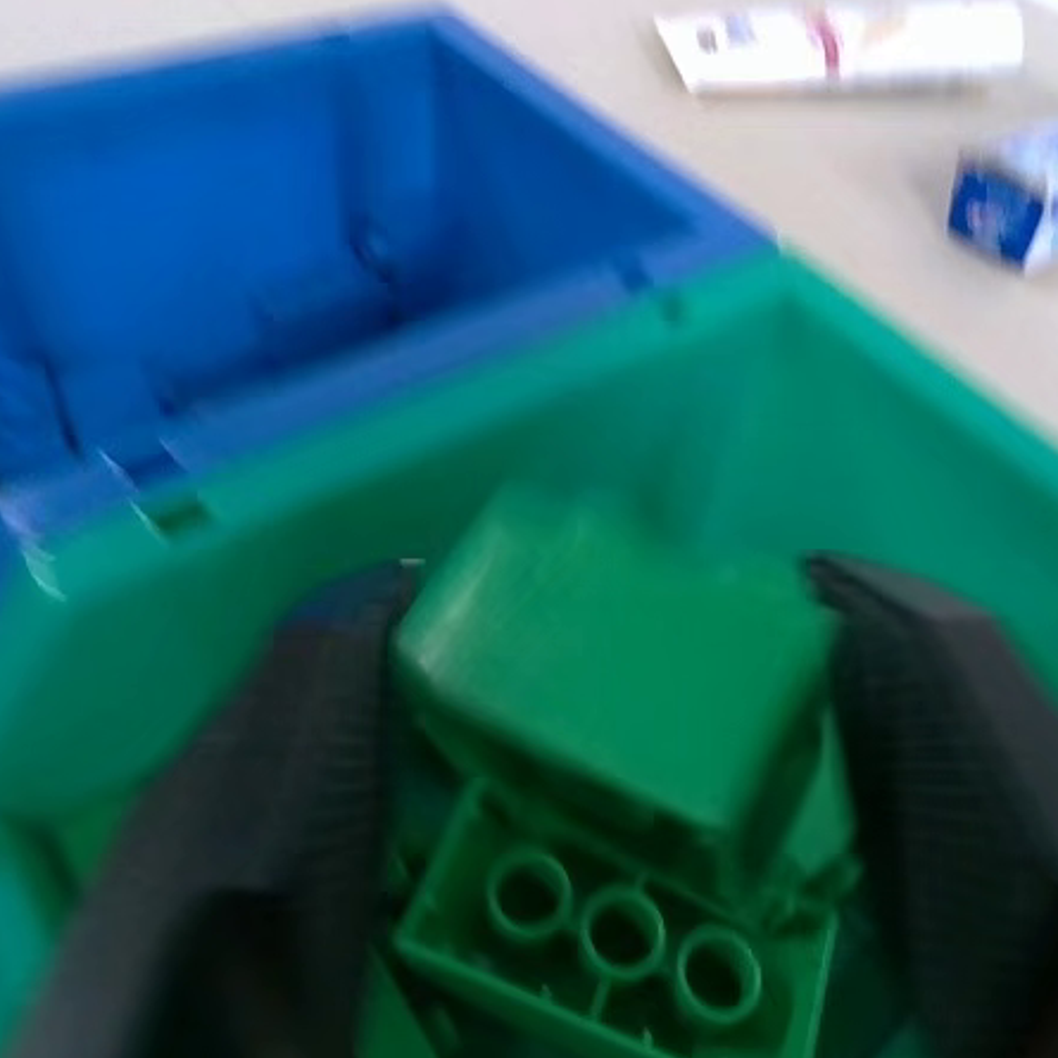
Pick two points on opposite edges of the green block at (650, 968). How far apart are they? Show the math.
Physical size ≈ 5.9 cm
Opposite edges: (422, 885), (817, 1030)
Size in pixels = √((817 − 422)² + (1030 − 885)²) = 421 px
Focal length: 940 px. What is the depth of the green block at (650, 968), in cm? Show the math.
Depth = focal length × physical size ÷ size in pixels = 940 × 5.9 ÷ 421 = 13.2 cm
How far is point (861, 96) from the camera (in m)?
0.41
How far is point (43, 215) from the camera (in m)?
0.20
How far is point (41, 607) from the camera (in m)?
0.12
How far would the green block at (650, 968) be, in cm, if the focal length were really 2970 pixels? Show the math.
Depth = focal length × physical size ÷ size in pixels = 2970 × 5.9 ÷ 421 = 41.6 cm
